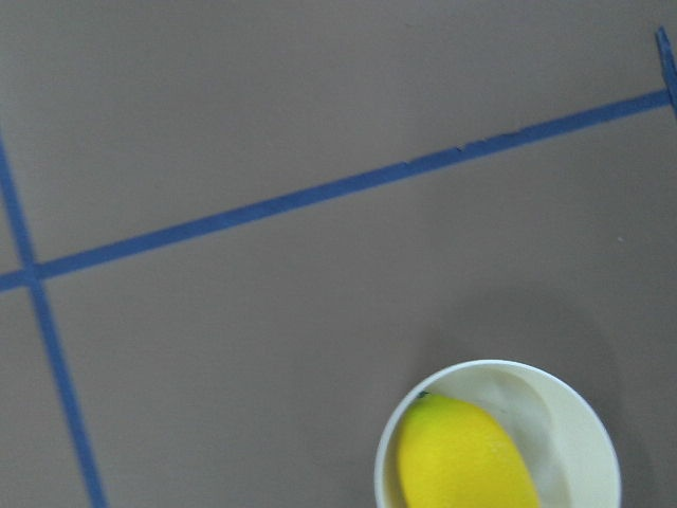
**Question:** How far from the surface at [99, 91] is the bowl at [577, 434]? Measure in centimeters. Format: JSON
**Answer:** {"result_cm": 34.0}

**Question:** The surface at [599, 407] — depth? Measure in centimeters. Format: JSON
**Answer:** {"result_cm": 28.6}

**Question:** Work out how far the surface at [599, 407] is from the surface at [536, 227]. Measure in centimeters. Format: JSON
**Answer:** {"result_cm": 11.1}

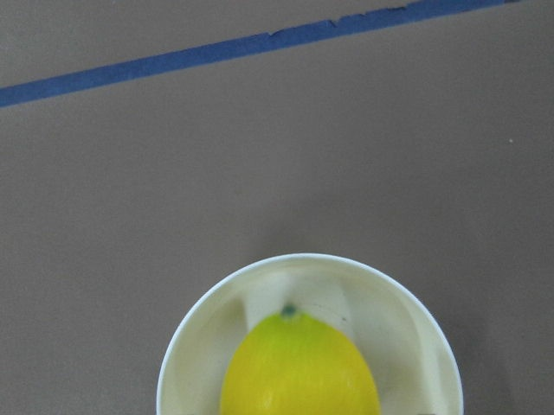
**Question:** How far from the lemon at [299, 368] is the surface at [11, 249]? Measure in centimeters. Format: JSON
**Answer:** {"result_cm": 16.3}

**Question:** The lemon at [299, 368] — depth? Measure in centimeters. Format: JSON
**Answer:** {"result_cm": 15.7}

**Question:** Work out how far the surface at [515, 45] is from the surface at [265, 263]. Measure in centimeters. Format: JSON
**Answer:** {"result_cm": 16.5}

